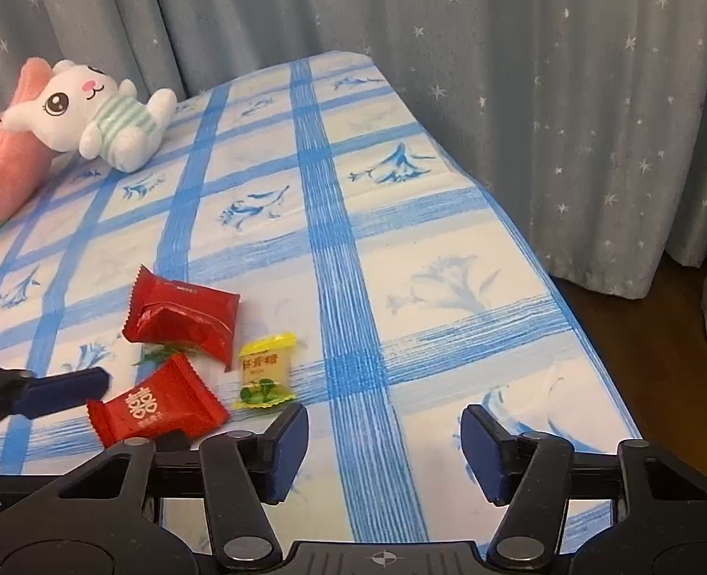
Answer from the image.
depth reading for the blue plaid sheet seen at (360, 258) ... 28.0 centimeters.
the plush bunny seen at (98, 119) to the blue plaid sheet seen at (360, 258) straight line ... 34.3 centimeters.
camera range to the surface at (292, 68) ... 59.7 centimeters.
